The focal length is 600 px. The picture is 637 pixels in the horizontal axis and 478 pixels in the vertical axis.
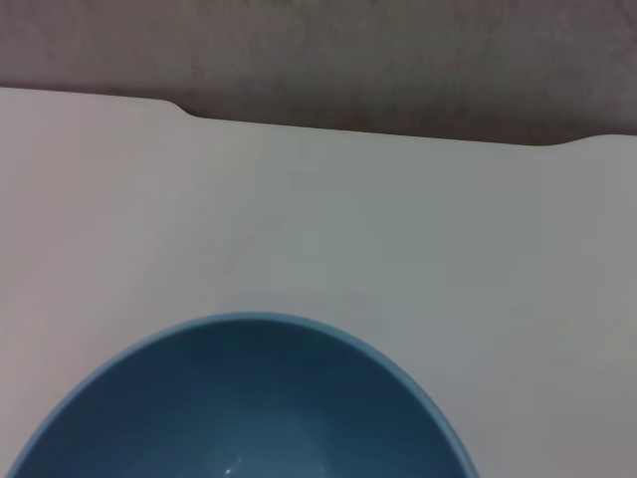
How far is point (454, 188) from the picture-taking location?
1.455ft

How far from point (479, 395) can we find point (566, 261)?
0.382ft

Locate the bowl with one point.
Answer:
(240,408)

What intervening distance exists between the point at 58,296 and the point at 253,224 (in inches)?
5.39

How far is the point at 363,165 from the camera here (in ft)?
1.54

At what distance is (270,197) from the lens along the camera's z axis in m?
0.45

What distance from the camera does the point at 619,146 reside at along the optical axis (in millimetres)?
462

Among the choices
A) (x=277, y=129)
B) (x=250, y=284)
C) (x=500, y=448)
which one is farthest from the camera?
(x=277, y=129)

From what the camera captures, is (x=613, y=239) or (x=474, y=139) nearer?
(x=613, y=239)

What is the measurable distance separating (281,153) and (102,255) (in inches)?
6.25

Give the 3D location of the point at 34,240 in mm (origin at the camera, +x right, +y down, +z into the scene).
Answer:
(-209, 0, 438)

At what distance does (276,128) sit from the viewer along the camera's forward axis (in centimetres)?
51.3

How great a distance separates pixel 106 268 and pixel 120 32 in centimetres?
25.9

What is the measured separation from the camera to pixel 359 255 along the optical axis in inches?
15.91

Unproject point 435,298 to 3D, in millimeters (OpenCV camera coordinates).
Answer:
(69, 36, 375)

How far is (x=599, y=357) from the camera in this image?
0.34 meters

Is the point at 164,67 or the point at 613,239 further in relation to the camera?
the point at 164,67

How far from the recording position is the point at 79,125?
543 mm
